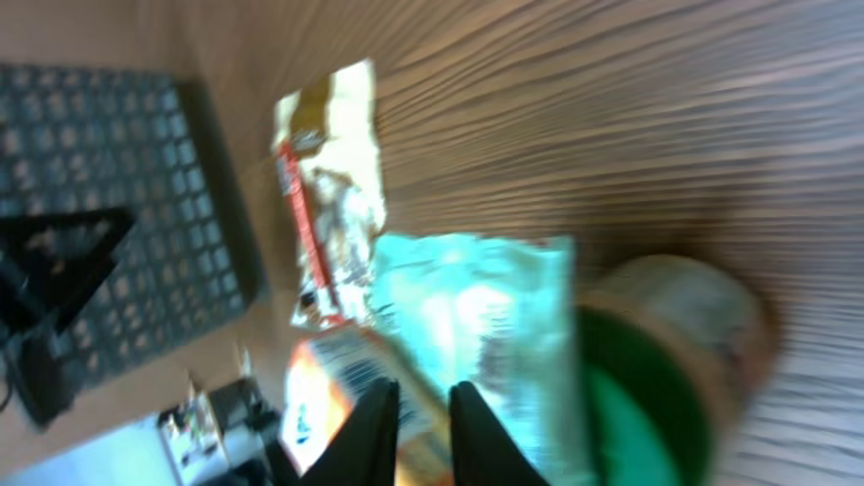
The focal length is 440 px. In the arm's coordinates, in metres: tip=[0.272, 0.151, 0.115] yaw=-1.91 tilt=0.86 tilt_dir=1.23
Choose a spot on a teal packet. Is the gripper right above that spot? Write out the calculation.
Teal packet: at (473, 292)
Going straight down, the gripper lands at: (506, 352)
Error right in the picture ≈ -0.014 m
Error up in the picture ≈ 0.011 m
Picture right, in the arm's axes = (cos(yaw), sin(yaw)) = (cos(-1.91), sin(-1.91)) = (-0.333, -0.943)
Picture up, in the arm's axes = (-sin(yaw), cos(yaw)) = (0.943, -0.333)
Move = error right × picture right + error up × picture up = -0.014 × (-0.333, -0.943) + 0.011 × (0.943, -0.333) = (0.015, 0.010) m
Target = tip + move = (0.272, 0.151) + (0.015, 0.010) = (0.287, 0.161) m
Length of the move = √(0.015² + 0.010²) = 0.018 m
Lined up (within 0.02 m)? 0.018 < 0.02, so yes
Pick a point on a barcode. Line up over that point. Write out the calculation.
Barcode: at (361, 371)
Going straight down, the gripper lands at: (506, 352)
Error right in the picture ≈ -0.043 m
Error up in the picture ≈ -0.025 m
Picture right, in the arm's axes = (cos(yaw), sin(yaw)) = (cos(-1.91), sin(-1.91)) = (-0.333, -0.943)
Picture up, in the arm's axes = (-sin(yaw), cos(yaw)) = (0.943, -0.333)
Move = error right × picture right + error up × picture up = -0.043 × (-0.333, -0.943) + (-0.025) × (0.943, -0.333) = (-0.009, 0.049) m
Target = tip + move = (0.272, 0.151) + (-0.009, 0.049) = (0.263, 0.200) m
Length of the move = √((-0.009)² + 0.049²) = 0.050 m
Lined up before the move (within 0.02 m)? 0.050 ≥ 0.02, so no
